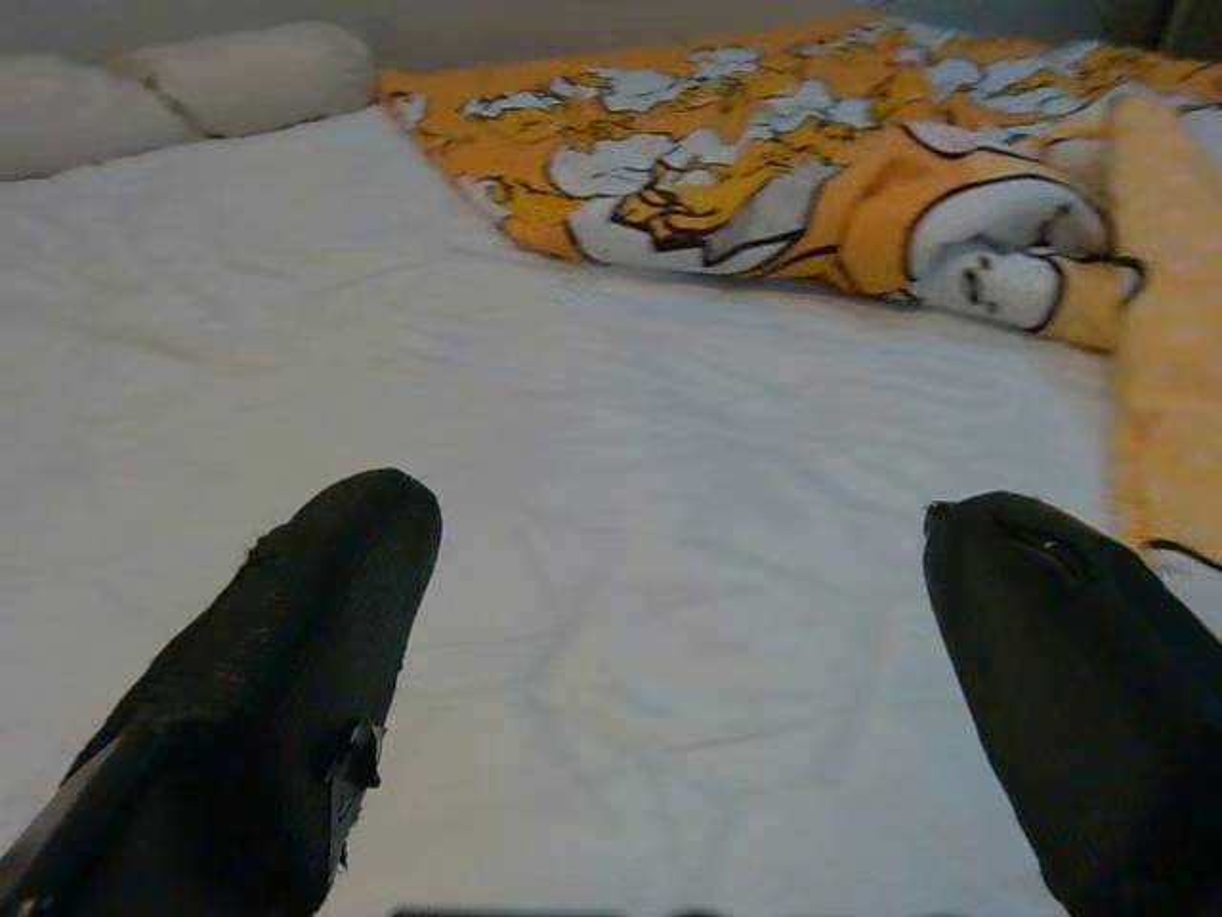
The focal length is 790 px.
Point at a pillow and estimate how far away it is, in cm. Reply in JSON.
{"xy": [201, 77], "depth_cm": 101.0}
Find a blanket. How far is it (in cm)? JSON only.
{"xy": [909, 163], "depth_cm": 53.2}
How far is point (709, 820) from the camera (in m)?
0.28
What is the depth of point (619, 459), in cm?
44.0
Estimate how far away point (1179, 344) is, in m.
0.40
